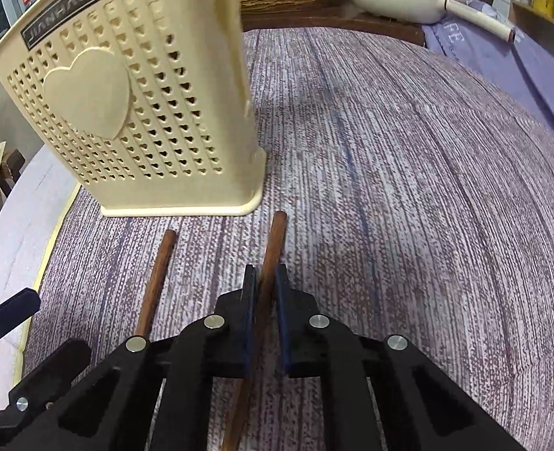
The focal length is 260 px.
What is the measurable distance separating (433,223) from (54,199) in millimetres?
335

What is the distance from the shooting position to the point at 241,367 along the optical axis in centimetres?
6.7

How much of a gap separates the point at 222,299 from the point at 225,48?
99 mm

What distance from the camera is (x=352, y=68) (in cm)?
25.7

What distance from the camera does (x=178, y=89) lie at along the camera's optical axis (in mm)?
85

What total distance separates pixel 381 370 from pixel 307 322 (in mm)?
31

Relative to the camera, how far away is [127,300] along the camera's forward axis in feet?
0.431

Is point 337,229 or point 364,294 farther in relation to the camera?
point 337,229

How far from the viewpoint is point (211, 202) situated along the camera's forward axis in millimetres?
153

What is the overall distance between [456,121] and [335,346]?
0.240 m

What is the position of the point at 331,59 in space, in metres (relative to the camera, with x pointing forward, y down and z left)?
(0.276, -0.212, -0.074)

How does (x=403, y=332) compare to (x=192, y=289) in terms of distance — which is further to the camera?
(x=192, y=289)

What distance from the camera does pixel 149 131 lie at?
0.106 metres

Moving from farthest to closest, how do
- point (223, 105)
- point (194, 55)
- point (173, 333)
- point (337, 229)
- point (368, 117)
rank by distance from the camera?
point (368, 117), point (337, 229), point (173, 333), point (223, 105), point (194, 55)

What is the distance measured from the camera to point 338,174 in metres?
0.167

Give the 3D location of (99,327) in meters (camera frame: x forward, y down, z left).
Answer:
(0.122, 0.066, 0.108)

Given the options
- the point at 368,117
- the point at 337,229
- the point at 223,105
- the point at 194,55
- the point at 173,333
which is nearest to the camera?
the point at 194,55

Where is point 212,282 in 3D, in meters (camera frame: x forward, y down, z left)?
(0.134, 0.032, 0.035)

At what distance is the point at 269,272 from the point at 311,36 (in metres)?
0.394

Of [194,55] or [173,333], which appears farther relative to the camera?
[173,333]

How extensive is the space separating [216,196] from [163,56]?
0.088m

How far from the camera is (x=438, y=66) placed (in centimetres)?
26.0

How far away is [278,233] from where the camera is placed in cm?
14.5
